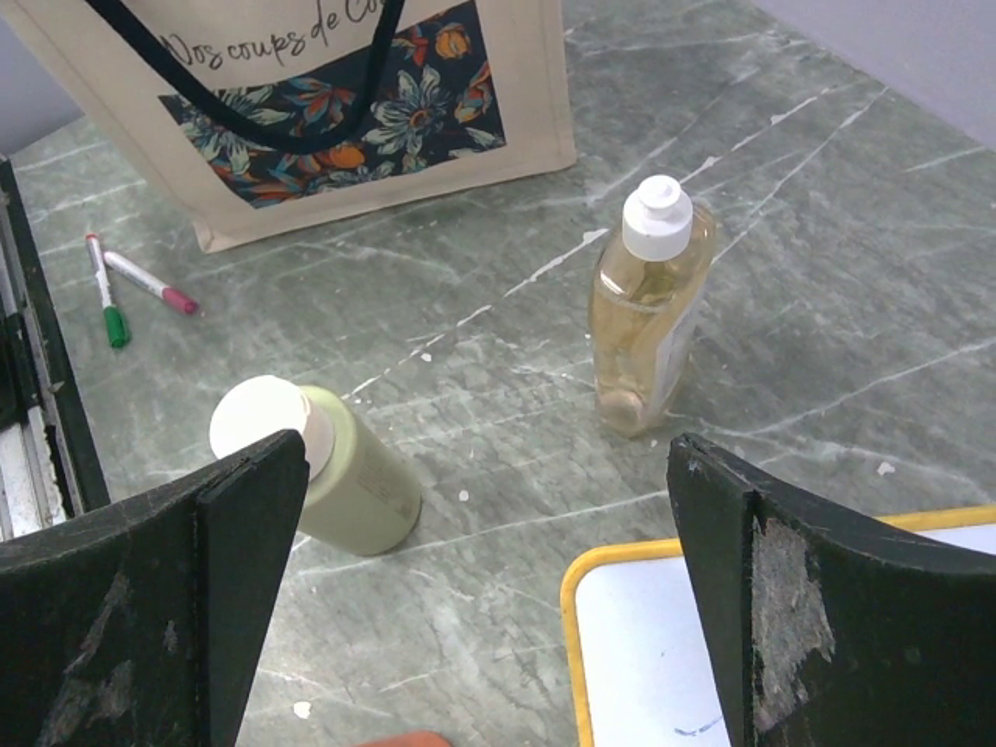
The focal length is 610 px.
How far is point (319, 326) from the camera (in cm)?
49.3
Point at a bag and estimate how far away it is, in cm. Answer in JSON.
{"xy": [350, 108], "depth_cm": 41.0}
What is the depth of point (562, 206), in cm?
50.9
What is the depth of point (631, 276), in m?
0.28
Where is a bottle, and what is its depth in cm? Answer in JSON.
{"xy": [648, 287], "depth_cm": 28.2}
